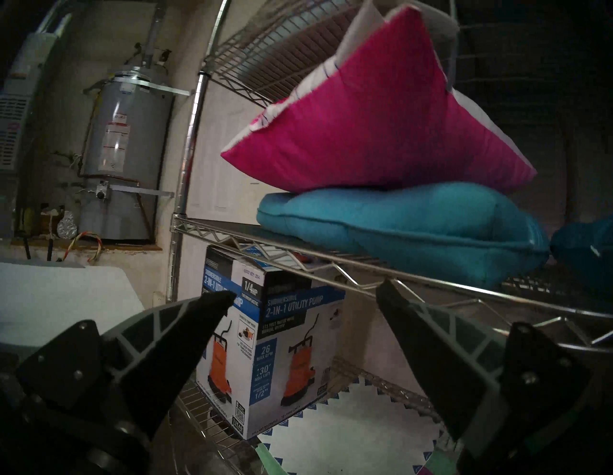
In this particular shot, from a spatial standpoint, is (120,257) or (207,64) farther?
(120,257)

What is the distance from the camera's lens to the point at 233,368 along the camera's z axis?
1.253 feet

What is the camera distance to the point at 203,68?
466mm

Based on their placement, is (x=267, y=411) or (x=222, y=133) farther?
(x=222, y=133)

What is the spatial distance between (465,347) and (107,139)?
7.330 feet

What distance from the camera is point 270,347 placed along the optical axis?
1.211 ft

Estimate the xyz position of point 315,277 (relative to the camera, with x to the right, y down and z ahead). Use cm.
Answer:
(1.2, 4.6, 22.8)

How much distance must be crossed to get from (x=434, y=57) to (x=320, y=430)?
53.4cm

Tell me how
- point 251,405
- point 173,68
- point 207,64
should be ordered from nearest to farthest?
point 251,405, point 207,64, point 173,68

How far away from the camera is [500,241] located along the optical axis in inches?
5.80

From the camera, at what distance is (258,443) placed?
0.346m

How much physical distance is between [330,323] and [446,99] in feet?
1.436

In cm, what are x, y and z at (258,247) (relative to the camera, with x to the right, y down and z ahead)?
(-5.6, 2.0, 29.4)

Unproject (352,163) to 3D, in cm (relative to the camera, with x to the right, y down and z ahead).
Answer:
(5.7, -7.8, 26.5)

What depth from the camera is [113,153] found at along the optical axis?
1551 mm

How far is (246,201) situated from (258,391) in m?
0.951

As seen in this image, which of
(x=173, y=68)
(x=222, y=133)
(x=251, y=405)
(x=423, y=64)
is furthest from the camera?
(x=173, y=68)

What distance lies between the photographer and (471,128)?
0.714 feet

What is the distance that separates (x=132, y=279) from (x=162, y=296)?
0.265 m

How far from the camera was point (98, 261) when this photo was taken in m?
1.452

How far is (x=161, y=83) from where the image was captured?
173.6 cm

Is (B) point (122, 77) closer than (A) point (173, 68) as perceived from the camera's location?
Yes

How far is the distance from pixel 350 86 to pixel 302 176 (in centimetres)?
16.7
